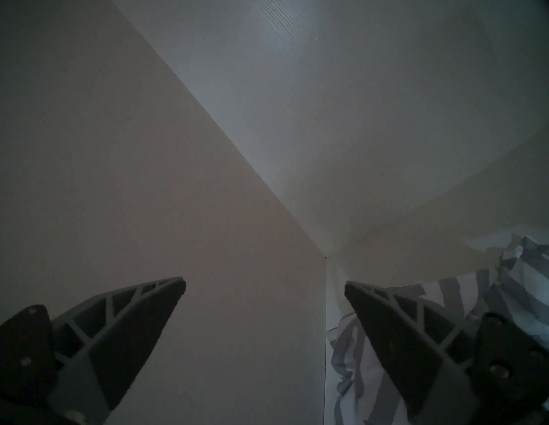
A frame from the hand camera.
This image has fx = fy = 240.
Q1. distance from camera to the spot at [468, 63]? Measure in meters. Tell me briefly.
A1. 0.334 metres from the camera.

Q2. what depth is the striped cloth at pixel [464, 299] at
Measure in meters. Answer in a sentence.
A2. Its depth is about 0.166 metres.

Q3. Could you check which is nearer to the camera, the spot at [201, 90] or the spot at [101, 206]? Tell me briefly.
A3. The spot at [101, 206], by the look of it.

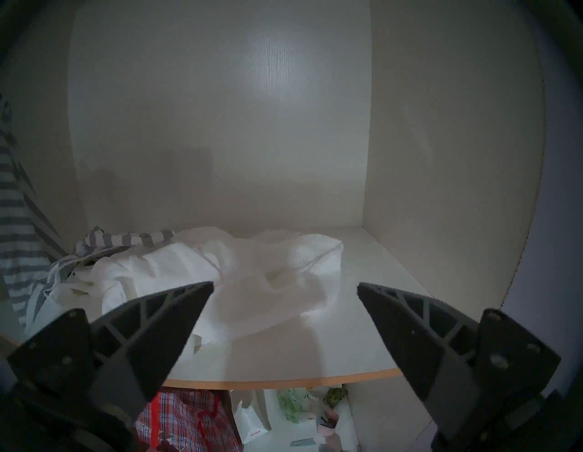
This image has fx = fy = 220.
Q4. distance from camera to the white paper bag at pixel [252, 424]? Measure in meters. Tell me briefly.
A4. 0.753 metres from the camera.

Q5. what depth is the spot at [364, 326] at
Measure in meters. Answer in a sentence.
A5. Its depth is about 0.322 metres.

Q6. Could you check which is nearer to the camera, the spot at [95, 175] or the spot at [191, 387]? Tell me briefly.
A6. The spot at [191, 387], by the look of it.

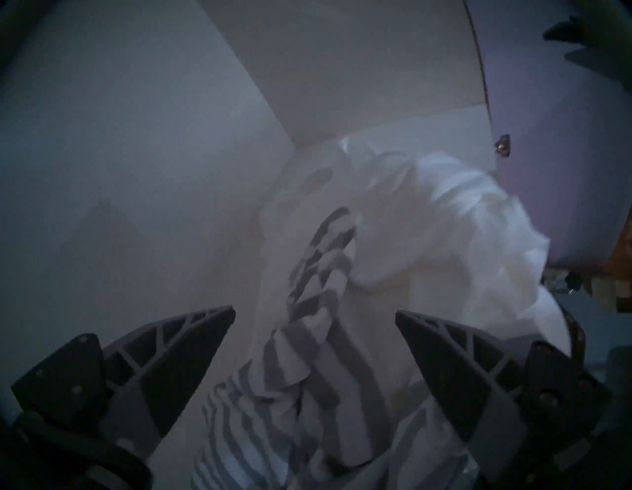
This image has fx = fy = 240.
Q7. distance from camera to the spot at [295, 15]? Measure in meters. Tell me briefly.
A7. 0.427 metres from the camera.

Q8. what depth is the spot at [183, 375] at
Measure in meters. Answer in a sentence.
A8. Its depth is about 0.074 metres.

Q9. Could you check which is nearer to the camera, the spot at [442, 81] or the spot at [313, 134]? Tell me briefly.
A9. The spot at [442, 81], by the look of it.

